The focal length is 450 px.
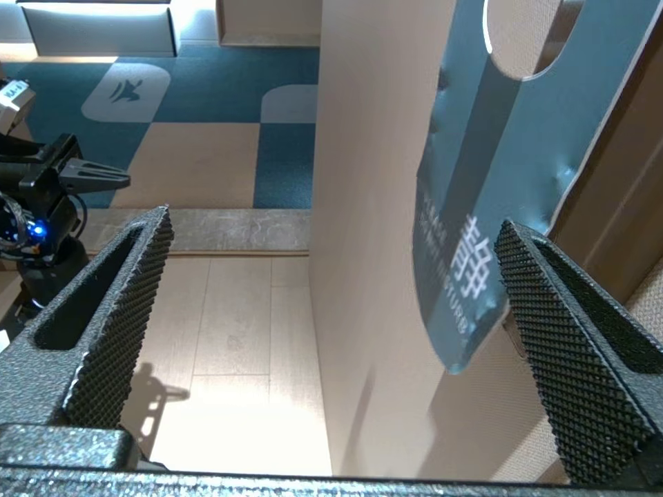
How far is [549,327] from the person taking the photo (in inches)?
3.83

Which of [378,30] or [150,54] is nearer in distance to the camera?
[378,30]

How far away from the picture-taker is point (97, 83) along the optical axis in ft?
7.94

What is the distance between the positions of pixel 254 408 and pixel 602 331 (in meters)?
1.03

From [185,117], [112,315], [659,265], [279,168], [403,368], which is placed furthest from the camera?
[185,117]

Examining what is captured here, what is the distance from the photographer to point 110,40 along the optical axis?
2538mm

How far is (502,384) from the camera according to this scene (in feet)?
0.81

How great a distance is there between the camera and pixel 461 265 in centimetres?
16.5

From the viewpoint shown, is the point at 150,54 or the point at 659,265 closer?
the point at 659,265

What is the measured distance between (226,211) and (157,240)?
149.8 cm

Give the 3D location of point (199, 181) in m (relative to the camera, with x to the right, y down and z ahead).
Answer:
(-0.515, -0.262, 1.702)

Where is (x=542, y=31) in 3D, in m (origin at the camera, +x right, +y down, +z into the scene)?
(0.090, -0.094, 0.200)

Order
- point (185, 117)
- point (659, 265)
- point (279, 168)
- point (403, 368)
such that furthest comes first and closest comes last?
point (185, 117) → point (279, 168) → point (403, 368) → point (659, 265)

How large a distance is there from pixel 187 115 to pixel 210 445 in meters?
1.64

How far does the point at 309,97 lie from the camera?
2258mm

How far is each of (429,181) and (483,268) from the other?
6.0 cm

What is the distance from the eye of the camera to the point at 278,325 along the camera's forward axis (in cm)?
120.8

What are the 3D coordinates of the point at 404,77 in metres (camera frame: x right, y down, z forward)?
(0.063, -0.150, 0.398)

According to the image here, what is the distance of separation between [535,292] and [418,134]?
282 millimetres

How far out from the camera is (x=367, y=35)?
1.742 feet

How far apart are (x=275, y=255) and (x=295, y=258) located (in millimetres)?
65

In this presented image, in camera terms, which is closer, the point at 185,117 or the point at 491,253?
the point at 491,253

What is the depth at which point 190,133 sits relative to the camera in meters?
1.99
